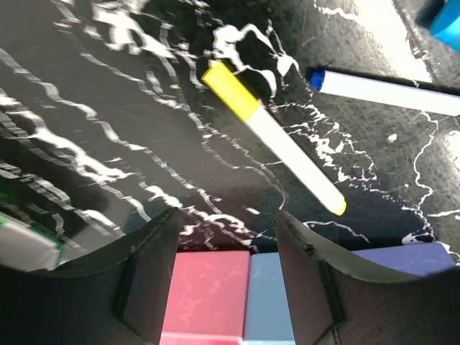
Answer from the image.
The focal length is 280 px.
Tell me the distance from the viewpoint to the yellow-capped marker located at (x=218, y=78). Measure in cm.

13.9 centimetres

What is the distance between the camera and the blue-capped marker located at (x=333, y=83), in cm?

13.2 centimetres

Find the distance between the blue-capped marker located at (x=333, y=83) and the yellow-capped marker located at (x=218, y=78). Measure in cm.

5.5 centimetres

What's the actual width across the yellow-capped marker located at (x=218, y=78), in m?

0.013 metres

